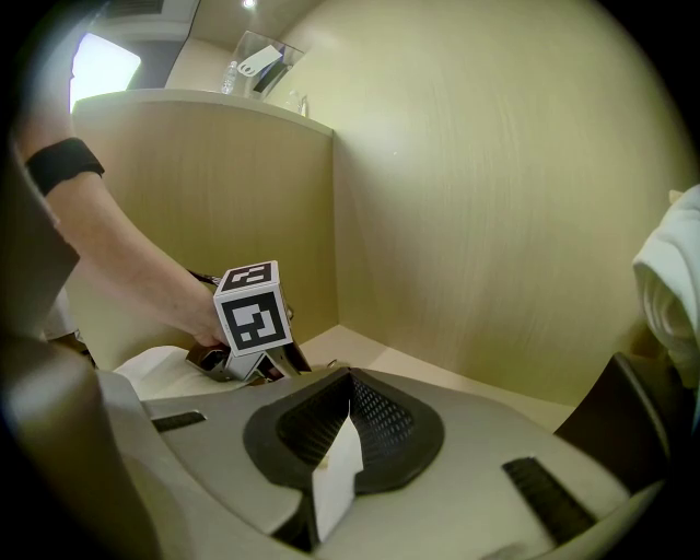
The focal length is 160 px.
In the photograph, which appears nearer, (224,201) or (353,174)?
(224,201)

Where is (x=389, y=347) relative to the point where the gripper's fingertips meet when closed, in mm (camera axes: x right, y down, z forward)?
(106, 117, 302)

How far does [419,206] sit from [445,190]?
55 millimetres

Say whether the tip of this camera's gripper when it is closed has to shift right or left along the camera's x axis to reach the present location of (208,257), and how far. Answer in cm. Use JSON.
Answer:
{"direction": "left", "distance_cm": 24.1}

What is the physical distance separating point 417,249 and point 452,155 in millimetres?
182

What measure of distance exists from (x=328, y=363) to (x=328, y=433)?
0.303 m

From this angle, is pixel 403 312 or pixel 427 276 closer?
pixel 427 276

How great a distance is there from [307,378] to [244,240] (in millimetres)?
288

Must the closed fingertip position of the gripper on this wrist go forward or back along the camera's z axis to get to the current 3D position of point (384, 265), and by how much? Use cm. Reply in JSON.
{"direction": "forward", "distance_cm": 25.9}

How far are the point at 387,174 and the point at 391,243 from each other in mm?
145

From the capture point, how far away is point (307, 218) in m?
0.368

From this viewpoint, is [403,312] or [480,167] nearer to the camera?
[480,167]

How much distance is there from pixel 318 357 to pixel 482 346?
36.5cm

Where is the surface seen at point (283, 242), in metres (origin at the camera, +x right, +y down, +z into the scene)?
(-0.146, -0.086, 0.336)

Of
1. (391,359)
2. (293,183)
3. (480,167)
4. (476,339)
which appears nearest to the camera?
(480,167)

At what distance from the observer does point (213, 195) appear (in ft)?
0.695

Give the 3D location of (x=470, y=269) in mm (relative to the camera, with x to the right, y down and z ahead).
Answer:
(206, -21, 250)

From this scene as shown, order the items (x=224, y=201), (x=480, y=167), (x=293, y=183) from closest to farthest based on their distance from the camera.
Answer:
(x=480, y=167)
(x=224, y=201)
(x=293, y=183)

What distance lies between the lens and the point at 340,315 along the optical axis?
506mm

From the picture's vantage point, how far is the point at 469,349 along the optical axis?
27.7cm

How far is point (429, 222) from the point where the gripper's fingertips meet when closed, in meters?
0.278

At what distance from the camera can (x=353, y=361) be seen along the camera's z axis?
374 millimetres

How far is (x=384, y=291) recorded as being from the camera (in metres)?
0.383

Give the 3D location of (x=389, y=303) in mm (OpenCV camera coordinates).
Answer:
(90, 51, 382)

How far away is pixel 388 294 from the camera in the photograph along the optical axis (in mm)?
378

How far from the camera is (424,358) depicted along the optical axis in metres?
0.349

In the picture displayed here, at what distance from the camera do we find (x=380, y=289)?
15.38 inches
